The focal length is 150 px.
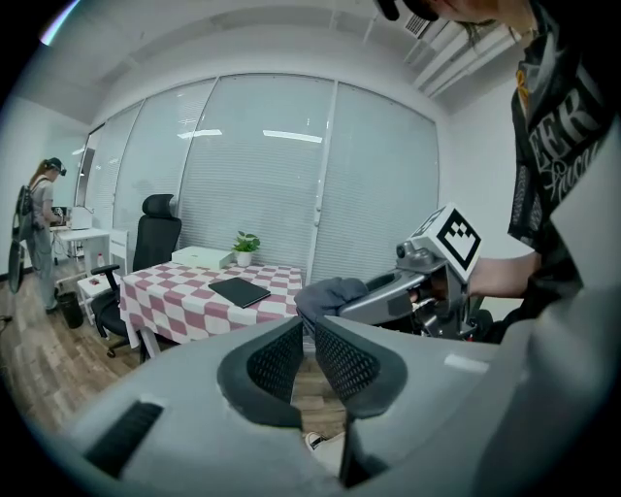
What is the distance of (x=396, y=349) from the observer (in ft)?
0.178

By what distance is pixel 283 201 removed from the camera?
991mm

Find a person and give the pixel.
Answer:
[38, 233]

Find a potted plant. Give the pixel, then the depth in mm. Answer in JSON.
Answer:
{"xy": [245, 245], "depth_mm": 872}

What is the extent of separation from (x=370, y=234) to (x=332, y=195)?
40.6 cm

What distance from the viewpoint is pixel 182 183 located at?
0.894m

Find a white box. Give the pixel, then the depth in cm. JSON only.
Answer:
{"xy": [201, 255], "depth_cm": 73.4}

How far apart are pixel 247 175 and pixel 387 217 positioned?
1100 mm

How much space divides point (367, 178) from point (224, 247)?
118.8 centimetres

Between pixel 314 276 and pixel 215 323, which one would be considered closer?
pixel 215 323

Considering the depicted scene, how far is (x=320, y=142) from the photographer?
0.955 m

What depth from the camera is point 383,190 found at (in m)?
1.038

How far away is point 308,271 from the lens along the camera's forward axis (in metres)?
1.044

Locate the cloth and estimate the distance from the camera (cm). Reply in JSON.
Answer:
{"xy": [330, 295], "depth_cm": 15.0}

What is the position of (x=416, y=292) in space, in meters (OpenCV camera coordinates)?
(0.111, 0.048, 0.131)

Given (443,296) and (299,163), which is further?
(299,163)

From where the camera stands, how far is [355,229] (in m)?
1.050

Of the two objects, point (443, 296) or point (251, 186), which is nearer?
point (443, 296)

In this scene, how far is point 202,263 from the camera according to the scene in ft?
2.324

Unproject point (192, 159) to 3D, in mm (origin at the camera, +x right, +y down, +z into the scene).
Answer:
(-947, -699, 877)

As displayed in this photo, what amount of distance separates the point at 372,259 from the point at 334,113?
3.995ft
